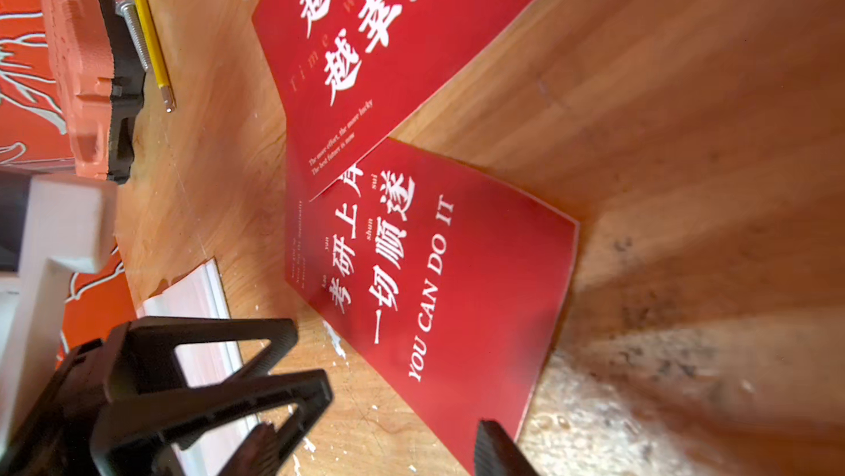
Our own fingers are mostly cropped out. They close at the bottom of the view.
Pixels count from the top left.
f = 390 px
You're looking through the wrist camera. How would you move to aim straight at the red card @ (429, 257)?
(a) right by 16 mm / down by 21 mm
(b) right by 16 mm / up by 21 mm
(b) right by 16 mm / up by 21 mm
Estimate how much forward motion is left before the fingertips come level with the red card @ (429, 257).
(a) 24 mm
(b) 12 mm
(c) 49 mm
(c) 49 mm
